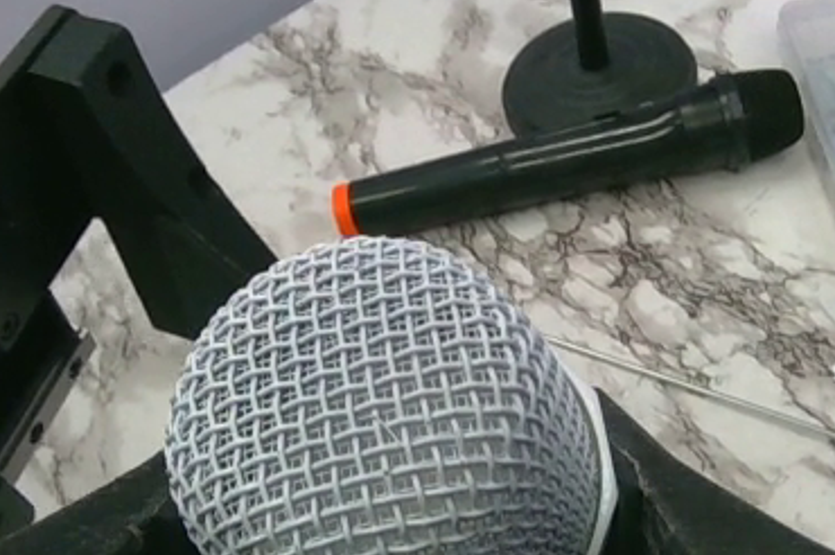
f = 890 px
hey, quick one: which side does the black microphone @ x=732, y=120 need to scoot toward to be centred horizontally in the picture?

left

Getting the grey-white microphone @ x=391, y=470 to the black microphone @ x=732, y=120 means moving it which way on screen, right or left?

right

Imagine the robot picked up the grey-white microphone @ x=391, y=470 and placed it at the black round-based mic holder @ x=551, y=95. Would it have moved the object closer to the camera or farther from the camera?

farther

